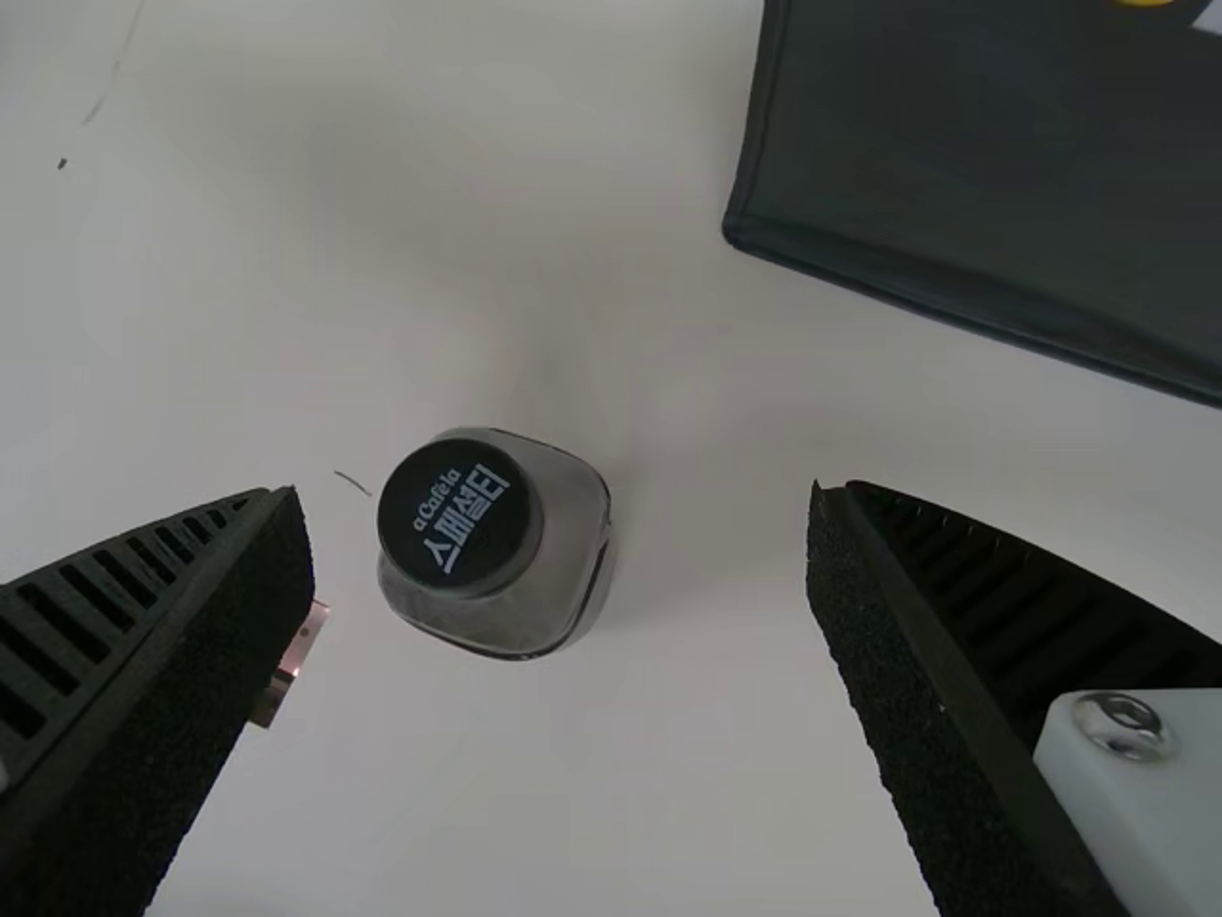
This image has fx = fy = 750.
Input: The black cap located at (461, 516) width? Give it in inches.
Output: 1.6 in
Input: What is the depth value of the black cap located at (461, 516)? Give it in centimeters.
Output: 18.3 cm
